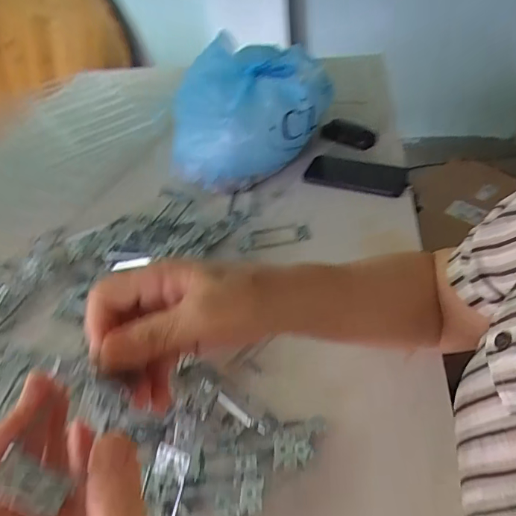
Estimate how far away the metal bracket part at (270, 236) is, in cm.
63.8
